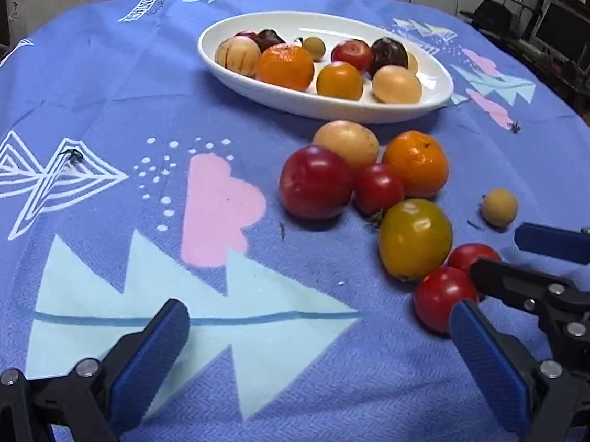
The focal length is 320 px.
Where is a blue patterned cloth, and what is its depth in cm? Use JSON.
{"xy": [308, 425], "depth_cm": 10.6}
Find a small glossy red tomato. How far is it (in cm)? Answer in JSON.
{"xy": [447, 286], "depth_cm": 13.4}
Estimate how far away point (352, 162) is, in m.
0.187
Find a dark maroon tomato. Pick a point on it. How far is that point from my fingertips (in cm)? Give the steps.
Where the fingertips would meet: at (317, 292), depth ≈ 13.1 cm
Dark maroon tomato: at (316, 182), depth ≈ 16.1 cm
Ahead = object depth − fingertip depth = 16.1 − 13.1 = 3.0 cm
Right of the fingertips ≈ 0.0 cm
Down from the fingertips ≈ -4.8 cm
Total distance = √(ahead² + right² + down²) = √(3.0² + 0.0² + (-4.8)²) = 5.7 cm
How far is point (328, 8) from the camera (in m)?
0.509
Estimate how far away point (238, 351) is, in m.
0.121
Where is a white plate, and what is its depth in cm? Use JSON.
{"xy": [290, 24], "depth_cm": 35.8}
